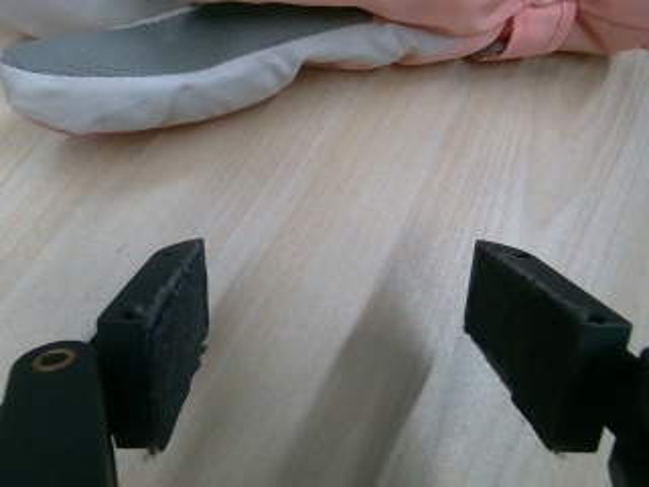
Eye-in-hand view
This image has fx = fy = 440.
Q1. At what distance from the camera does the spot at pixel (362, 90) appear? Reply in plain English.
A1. Somewhere near 14.7 centimetres.

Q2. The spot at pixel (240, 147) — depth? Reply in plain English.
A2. About 13.2 centimetres.

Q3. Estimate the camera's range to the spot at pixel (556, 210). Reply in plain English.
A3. I'd say 14.2 centimetres.

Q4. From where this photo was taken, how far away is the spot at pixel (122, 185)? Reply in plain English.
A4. Depth: 12.2 centimetres.

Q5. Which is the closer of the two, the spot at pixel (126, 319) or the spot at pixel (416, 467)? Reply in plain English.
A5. Pretty sure it's the spot at pixel (126, 319).

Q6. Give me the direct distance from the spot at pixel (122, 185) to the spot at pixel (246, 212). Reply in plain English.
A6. Somewhere around 3.6 centimetres.

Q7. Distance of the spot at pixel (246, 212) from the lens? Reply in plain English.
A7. Roughly 12.5 centimetres.

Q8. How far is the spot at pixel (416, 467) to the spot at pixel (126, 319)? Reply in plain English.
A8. They're about 8.2 centimetres apart.

